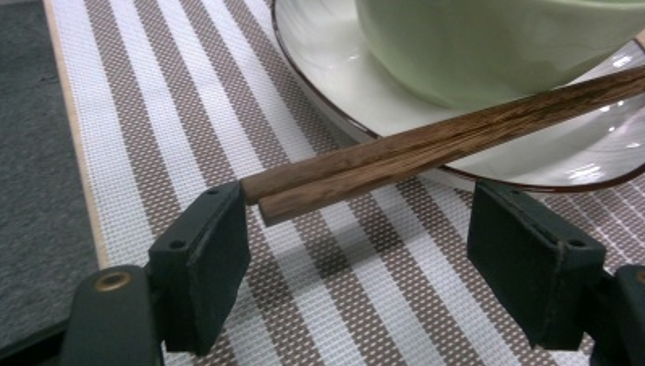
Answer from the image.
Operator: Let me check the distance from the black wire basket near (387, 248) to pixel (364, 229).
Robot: I can't spot any black wire basket.
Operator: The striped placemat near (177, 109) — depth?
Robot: I'd say 15.2 cm.
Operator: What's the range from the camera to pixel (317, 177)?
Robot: Looks like 8.7 cm.
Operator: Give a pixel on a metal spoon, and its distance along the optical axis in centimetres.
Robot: I can't spot any metal spoon.
